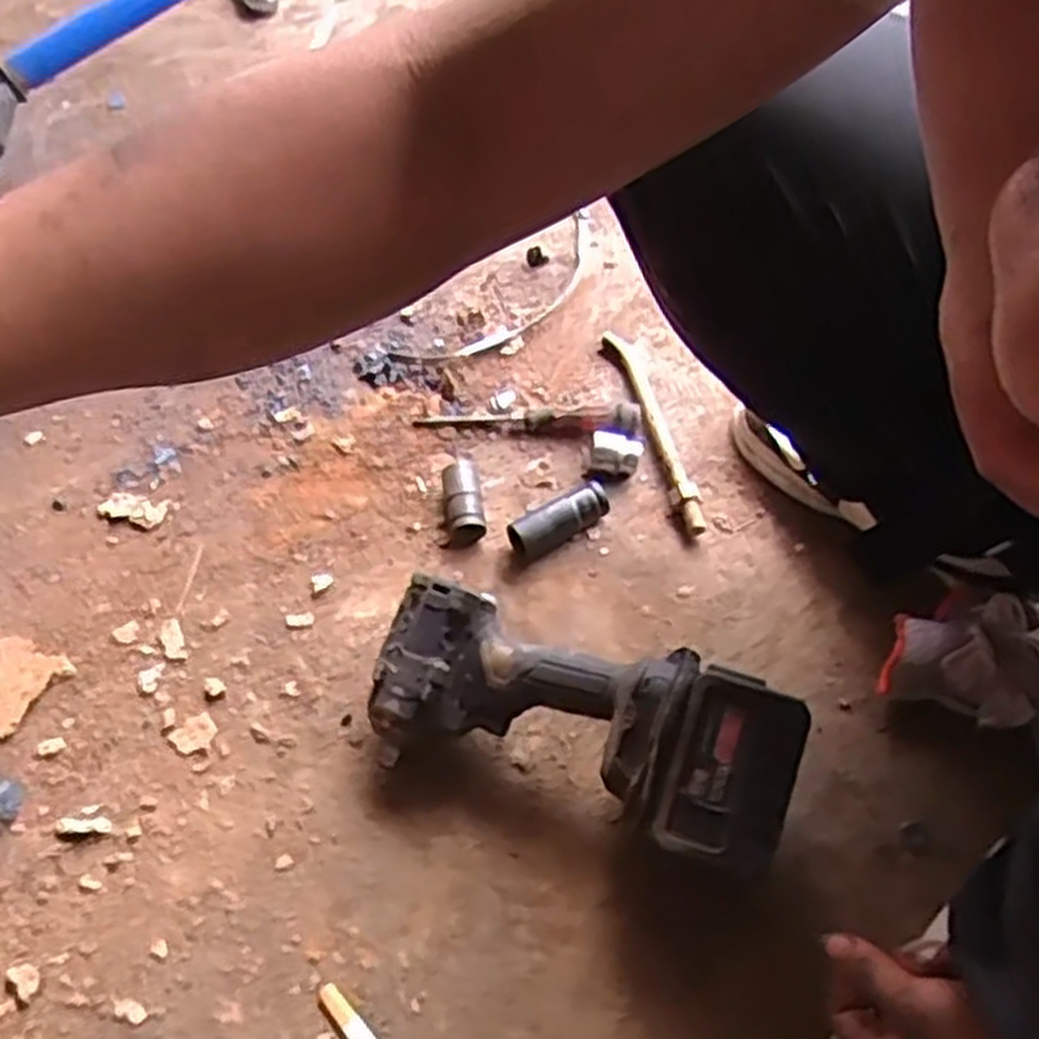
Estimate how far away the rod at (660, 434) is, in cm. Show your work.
Edge pixels: (610, 331), (701, 535)
Physical span ≈ 18.8 cm
Span in pixels = √((701 − 610)² + (535 − 331)²) = 223 px
Focal length ≈ 950 px
Distance = focal length × physical span / span in pixels = 950 × 18.8 / 223 = 80.1 cm
